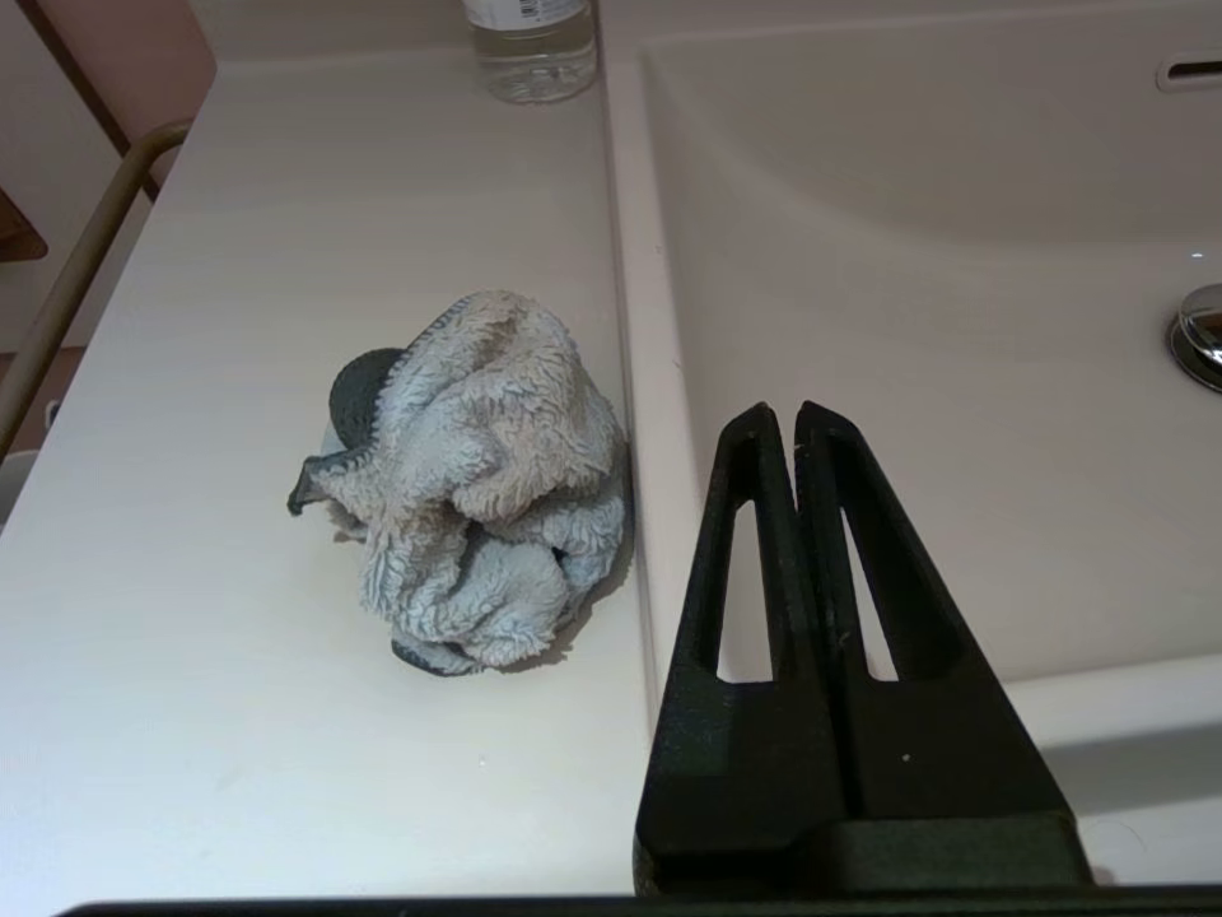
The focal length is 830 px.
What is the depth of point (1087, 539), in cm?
30.2
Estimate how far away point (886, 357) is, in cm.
36.9
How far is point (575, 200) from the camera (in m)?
0.420
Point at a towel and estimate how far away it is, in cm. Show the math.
Location: (471, 479)
Endpoints: (375, 396), (594, 589)
Span in the image = sqrt((594 - 375)^2 + (589 - 396)^2) = 292 px
True span ≈ 8.1 cm
Depth = focal length * true span / span in the image = 830 * 8.1 / 292 = 23.0 cm
